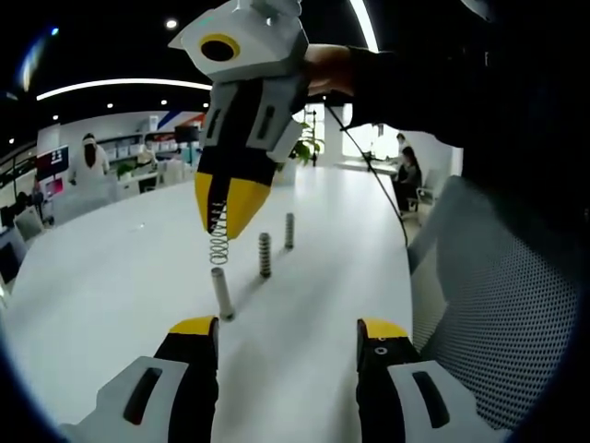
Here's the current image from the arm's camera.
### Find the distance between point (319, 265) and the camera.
Roughly 0.28 metres.

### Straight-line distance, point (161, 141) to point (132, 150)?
Roughly 0.73 metres.

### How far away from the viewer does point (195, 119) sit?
Roughly 3.84 metres.

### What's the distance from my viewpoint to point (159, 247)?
Roughly 0.31 metres.

